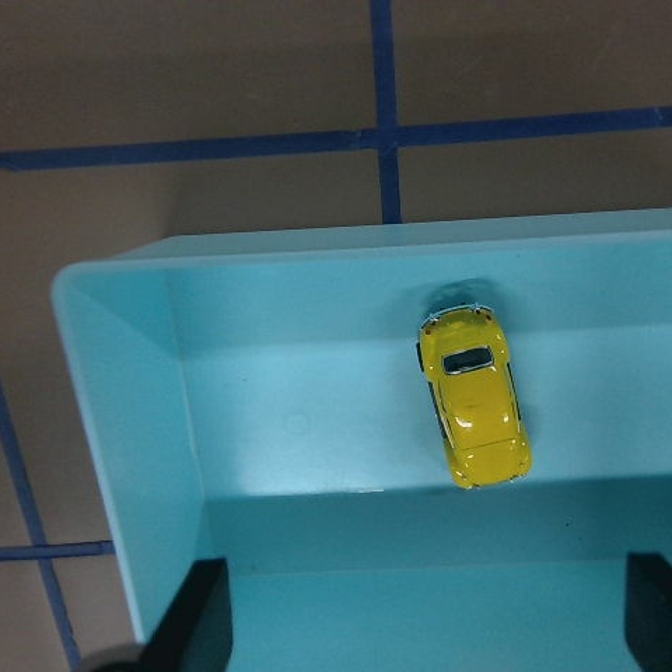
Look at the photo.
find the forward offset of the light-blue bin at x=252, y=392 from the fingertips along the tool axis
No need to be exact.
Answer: 215 millimetres
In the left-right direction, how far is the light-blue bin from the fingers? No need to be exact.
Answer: 84 millimetres left
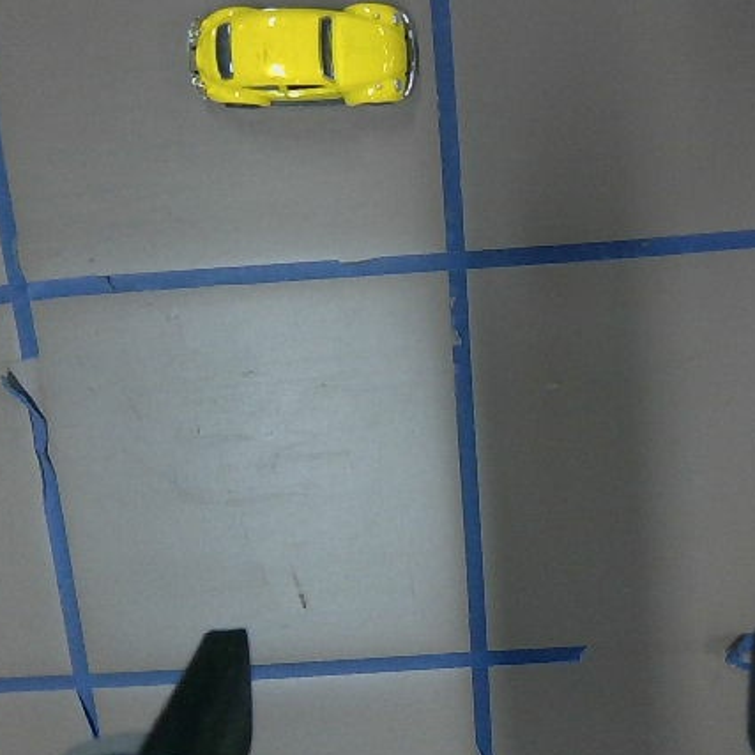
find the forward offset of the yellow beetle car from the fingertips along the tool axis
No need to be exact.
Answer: 257 millimetres
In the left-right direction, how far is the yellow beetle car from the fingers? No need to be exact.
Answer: 98 millimetres left
